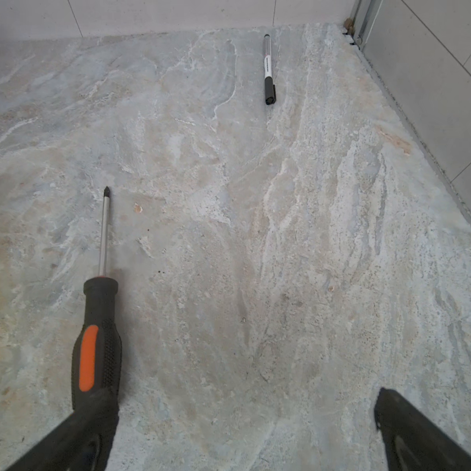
Is it correct to say that the marker located at [268, 69] sits nearer to the camera than the slim black-and-orange screwdriver located at [98, 326]? No
A lid slides in horizontally and hides the marker located at [268, 69] only after hiding the slim black-and-orange screwdriver located at [98, 326]. From which side of the image does it enter: left or right? Left
Starting at the marker located at [268, 69] and applying the offset to the slim black-and-orange screwdriver located at [98, 326] twice, on which side of the slim black-and-orange screwdriver located at [98, 326] do you land, right or left? Left
